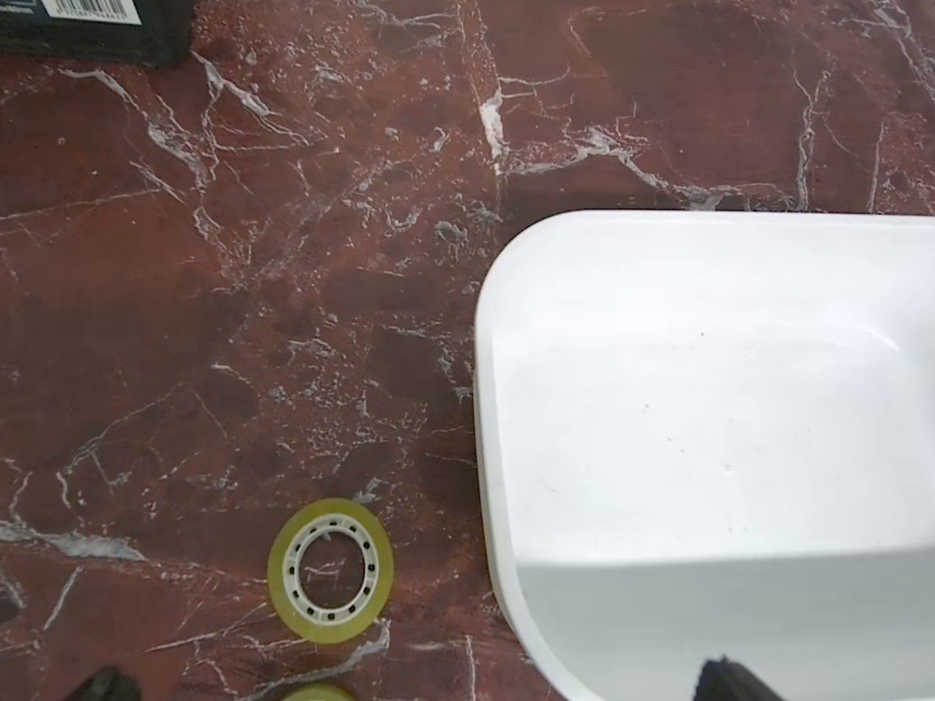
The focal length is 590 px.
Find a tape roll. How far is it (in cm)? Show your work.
Position in the image: (328, 517)
Endpoints: (268, 570), (393, 570)
Apparent span = 393 - 268 = 125 px
True span: about 4.5 cm
Distance = focal length * true span / apparent span = 590 * 4.5 / 125 = 21.2 cm
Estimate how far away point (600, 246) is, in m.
0.231
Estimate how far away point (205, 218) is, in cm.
27.9
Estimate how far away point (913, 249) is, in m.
0.246
